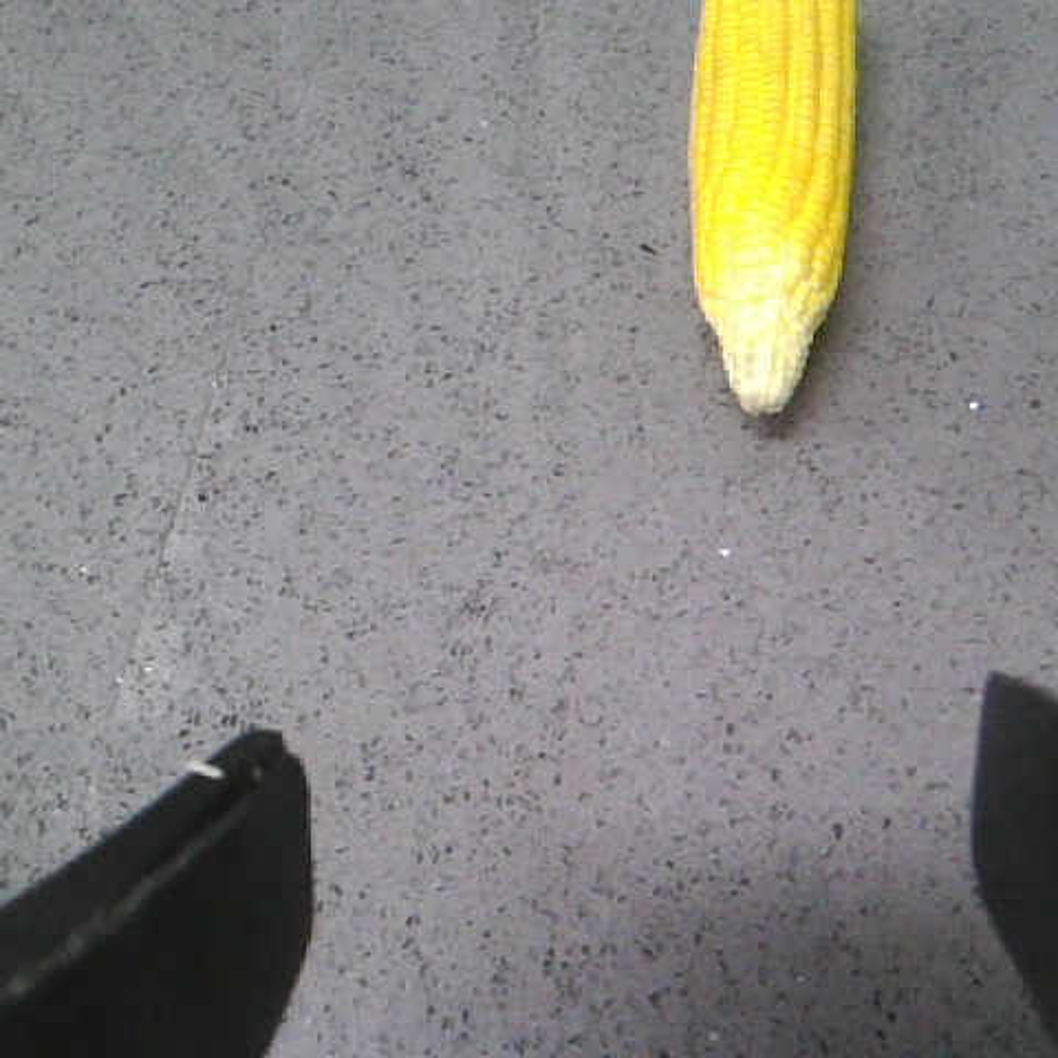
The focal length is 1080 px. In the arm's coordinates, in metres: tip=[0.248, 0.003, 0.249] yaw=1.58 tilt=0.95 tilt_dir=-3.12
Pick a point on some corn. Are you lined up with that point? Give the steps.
Corn: pixel (774, 71)
Going straight down, the gripper lands at: (672, 1015)
Gap right in the image ≈ 0.039 m
Gap up in the image ≈ 0.249 m
Image right, in the arm's axes = (cos(yaw), sin(yaw)) = (cos(1.58), sin(1.58)) = (-0.009, 1.000)
Image up, in the arm's axes = (-sin(yaw), cos(yaw)) = (-1.000, -0.009)
Move = gap right × image right + gap up × image up = 0.039 × (-0.009, 1.000) + 0.249 × (-1.000, -0.009) = (-0.249, 0.037) m
Goal = tip + move = (0.248, 0.003) + (-0.249, 0.037) = (-0.001, 0.040) m
Distance to move = √((-0.249)² + 0.037²) = 0.252 m
Lined up (within 0.02 m)? 0.252 ≥ 0.02, so no
